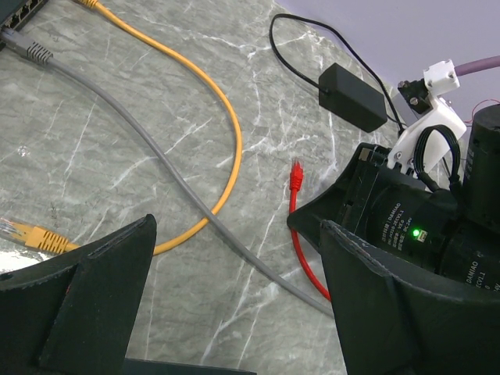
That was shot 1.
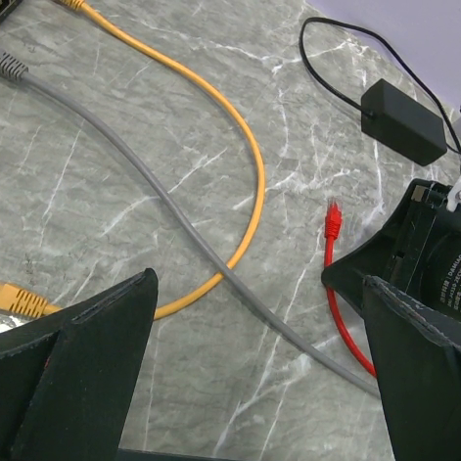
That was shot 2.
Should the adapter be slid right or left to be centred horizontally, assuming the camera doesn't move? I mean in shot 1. left
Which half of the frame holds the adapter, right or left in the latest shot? right
